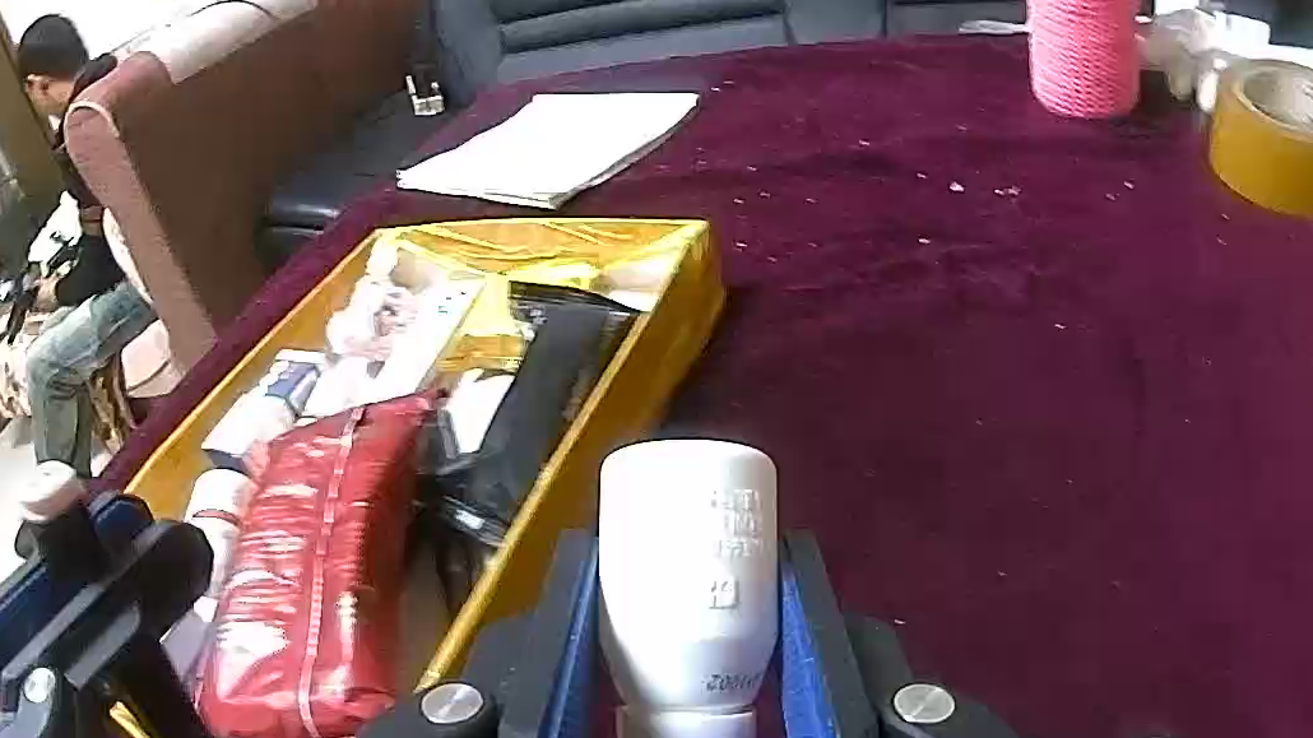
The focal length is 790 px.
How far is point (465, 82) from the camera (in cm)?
154.7
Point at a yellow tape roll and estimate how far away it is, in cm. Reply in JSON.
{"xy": [1290, 134], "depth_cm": 31.0}
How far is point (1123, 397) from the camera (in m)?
0.28
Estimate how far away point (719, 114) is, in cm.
56.5
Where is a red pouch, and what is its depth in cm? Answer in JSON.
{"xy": [315, 580], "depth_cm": 22.5}
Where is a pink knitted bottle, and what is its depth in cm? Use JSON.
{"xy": [1082, 13], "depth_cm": 40.3}
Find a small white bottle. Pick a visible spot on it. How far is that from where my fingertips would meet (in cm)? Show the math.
Where the fingertips would meet: pixel (691, 575), depth: about 12.9 cm
Small white bottle: pixel (691, 580), depth: about 9.7 cm
Forward = object depth - fingertip depth = 9.7 - 12.9 = -3.2 cm
Right of the fingertips: about 0.0 cm
Down from the fingertips: about -0.8 cm
Straight-line distance = sqrt(forward^2 + right^2 + down^2) = sqrt((-3.2)^2 + 0.0^2 + (-0.8)^2) = 3.3 cm
